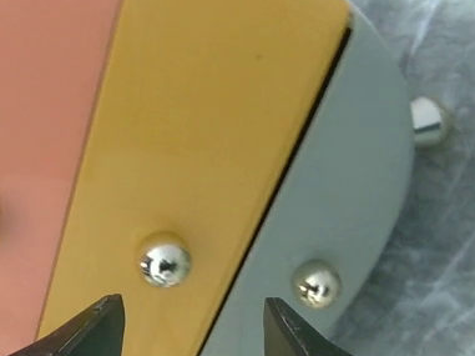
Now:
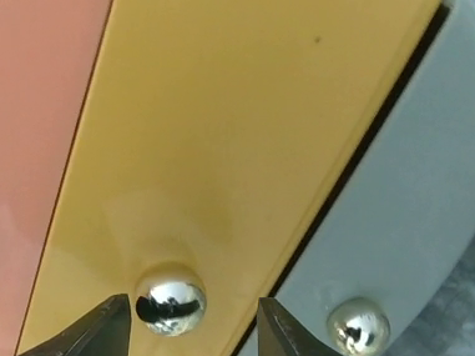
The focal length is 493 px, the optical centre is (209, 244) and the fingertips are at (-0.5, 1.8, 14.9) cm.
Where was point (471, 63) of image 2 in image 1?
[375, 68]
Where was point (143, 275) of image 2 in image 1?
[142, 241]
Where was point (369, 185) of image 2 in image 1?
[311, 165]
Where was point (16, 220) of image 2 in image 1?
[46, 197]
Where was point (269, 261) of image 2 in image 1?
[239, 231]
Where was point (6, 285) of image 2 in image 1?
[38, 251]
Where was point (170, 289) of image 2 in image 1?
[163, 251]
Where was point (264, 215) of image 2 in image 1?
[232, 191]
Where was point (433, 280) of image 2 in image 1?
[374, 244]
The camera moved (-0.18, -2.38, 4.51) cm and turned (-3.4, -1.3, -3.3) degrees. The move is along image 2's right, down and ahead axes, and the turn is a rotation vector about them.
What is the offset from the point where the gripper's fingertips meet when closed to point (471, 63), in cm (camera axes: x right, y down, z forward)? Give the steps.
In image 1: (375, 68)
Lens distortion: small
Corrected for the turn = (375, 68) rotated by (3.4, 1.3, 3.3) degrees = (403, 43)
Disparity in x = 403 - 471 = -68 px
Pixels from centre = 403 - 209 = 194 px
Depth = (focal length * move right - pixels from centre * move ahead) / disparity = (493 * (-0.18) - 194 * 4.51) / (-68) = (-88.74 - 874.94) / (-68) = -963.68 / (-68) = 14.2 cm
Right of the camera: about 7.7 cm
Down from the camera: about -5.3 cm
From the fingertips = (right, down, depth) - fingertips = (7.7, -5.3, 14.2) - (-0.5, 1.8, 14.9) = (8.2, -7.1, -0.7) cm
If I closed now, would that point be between the fingertips? no
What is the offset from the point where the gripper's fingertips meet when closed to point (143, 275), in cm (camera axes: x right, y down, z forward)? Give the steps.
In image 1: (142, 241)
Lens distortion: small
Corrected for the turn = (142, 241) rotated by (3.4, 1.3, 3.3) degrees = (154, 208)
Disparity in y = 208 - 275 = -67 px
Pixels from centre = 208 - 244 = -36 px
Depth = (focal length * move down - pixels from centre * move ahead) / disparity = (493 * (-2.38) - (-36) * 4.51) / (-67) = (-1173.34 - (-162.36)) / (-67) = -1010.98 / (-67) = 15.1 cm
Right of the camera = (x - centre x) * depth / focal length = (143 - 209) * 15.1 / 493 = -2.0 cm
Down from the camera = (y - centre y) * depth / focal length = (275 - 244) * 15.1 / 493 = 0.9 cm
From the fingertips = (right, down, depth) - fingertips = (-2.0, 0.9, 15.1) - (-0.5, 1.8, 14.9) = (-1.5, -0.9, 0.2) cm
If I closed now, would that point be between the fingertips? maybe
